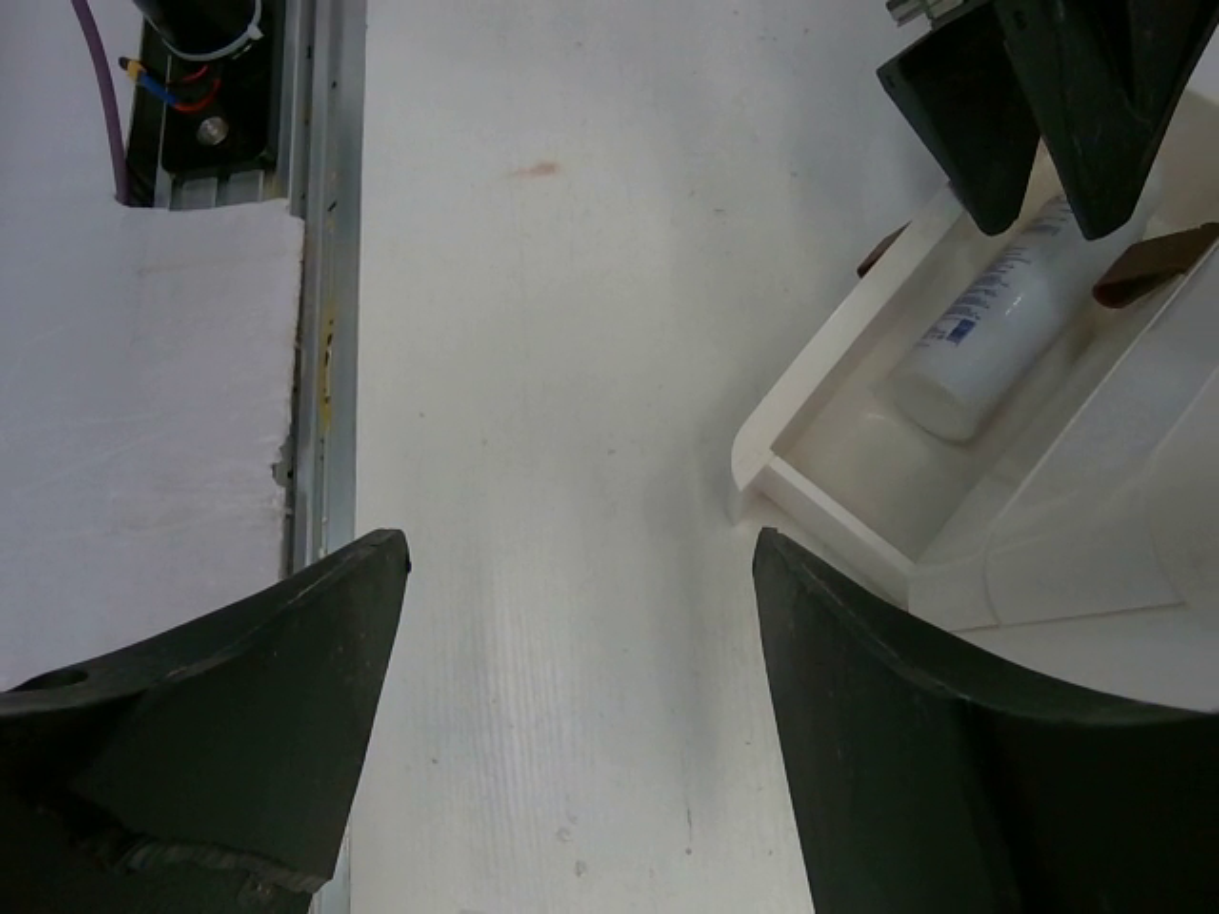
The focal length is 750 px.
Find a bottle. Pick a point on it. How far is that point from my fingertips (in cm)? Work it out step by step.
Where the fingertips would meet: at (578, 551), depth ~ 14.9 cm
Bottle: at (1031, 294), depth ~ 31.8 cm
Forward = object depth - fingertip depth = 31.8 - 14.9 = 16.9 cm
Right of the fingertips ~ 18.7 cm
Down from the fingertips ~ -9.1 cm
Total distance = sqrt(forward**2 + right**2 + down**2) = sqrt(16.9**2 + 18.7**2 + (-9.1)**2) = 26.8 cm
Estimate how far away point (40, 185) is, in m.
0.465
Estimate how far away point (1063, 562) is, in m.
0.187
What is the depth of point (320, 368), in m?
0.410
